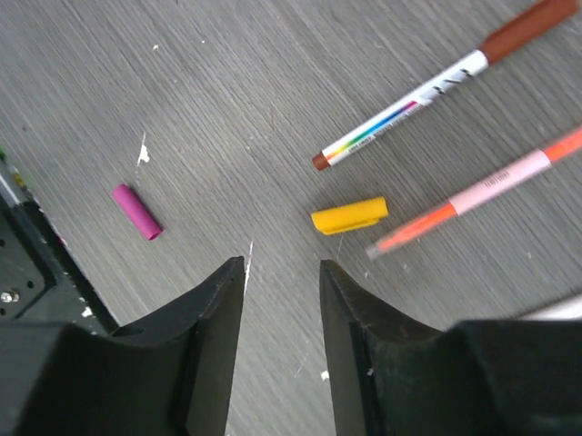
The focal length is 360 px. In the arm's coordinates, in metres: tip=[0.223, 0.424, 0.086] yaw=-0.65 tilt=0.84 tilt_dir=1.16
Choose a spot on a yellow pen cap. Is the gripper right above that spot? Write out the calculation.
Yellow pen cap: pixel (362, 213)
Going straight down, the gripper lands at: (311, 243)
Gap right in the image ≈ 0.030 m
Gap up in the image ≈ 0.019 m
Image right, in the arm's axes = (cos(yaw), sin(yaw)) = (cos(-0.65), sin(-0.65)) = (0.796, -0.605)
Image up, in the arm's axes = (-sin(yaw), cos(yaw)) = (0.605, 0.796)
Move = gap right × image right + gap up × image up = 0.030 × (0.796, -0.605) + 0.019 × (0.605, 0.796) = (0.035, -0.003) m
New position = tip + move = (0.223, 0.424) + (0.035, -0.003) = (0.258, 0.421) m
Distance to move = √(0.035² + (-0.003)²) = 0.035 m
Lined up (within 0.02 m)? 0.035 ≥ 0.02, so no
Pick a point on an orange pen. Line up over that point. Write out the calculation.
Orange pen: pixel (538, 161)
Going straight down, the gripper lands at: (311, 243)
Gap right in the image ≈ 0.116 m
Gap up in the image ≈ 0.046 m
Image right, in the arm's axes = (cos(yaw), sin(yaw)) = (cos(-0.65), sin(-0.65)) = (0.796, -0.605)
Image up, in the arm's axes = (-sin(yaw), cos(yaw)) = (0.605, 0.796)
Move = gap right × image right + gap up × image up = 0.116 × (0.796, -0.605) + 0.046 × (0.605, 0.796) = (0.120, -0.034) m
New position = tip + move = (0.223, 0.424) + (0.120, -0.034) = (0.343, 0.390) m
Distance to move = √(0.120² + (-0.034)²) = 0.125 m
Already lined up (within 0.02 m)? 0.125 ≥ 0.02, so no
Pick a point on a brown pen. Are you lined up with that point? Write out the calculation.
Brown pen: pixel (546, 14)
Going straight down, the gripper lands at: (311, 243)
Gap right in the image ≈ 0.113 m
Gap up in the image ≈ 0.114 m
Image right, in the arm's axes = (cos(yaw), sin(yaw)) = (cos(-0.65), sin(-0.65)) = (0.796, -0.605)
Image up, in the arm's axes = (-sin(yaw), cos(yaw)) = (0.605, 0.796)
Move = gap right × image right + gap up × image up = 0.113 × (0.796, -0.605) + 0.114 × (0.605, 0.796) = (0.159, 0.022) m
New position = tip + move = (0.223, 0.424) + (0.159, 0.022) = (0.382, 0.446) m
Distance to move = √(0.159² + 0.022²) = 0.161 m
Lined up (within 0.02 m)? 0.161 ≥ 0.02, so no
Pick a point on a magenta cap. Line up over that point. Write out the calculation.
Magenta cap: pixel (128, 200)
Going straight down, the gripper lands at: (311, 243)
Gap right in the image ≈ -0.123 m
Gap up in the image ≈ 0.027 m
Image right, in the arm's axes = (cos(yaw), sin(yaw)) = (cos(-0.65), sin(-0.65)) = (0.796, -0.605)
Image up, in the arm's axes = (-sin(yaw), cos(yaw)) = (0.605, 0.796)
Move = gap right × image right + gap up × image up = -0.123 × (0.796, -0.605) + 0.027 × (0.605, 0.796) = (-0.082, 0.096) m
New position = tip + move = (0.223, 0.424) + (-0.082, 0.096) = (0.141, 0.520) m
Distance to move = √((-0.082)² + 0.096²) = 0.126 m
Already lined up (within 0.02 m)? 0.126 ≥ 0.02, so no
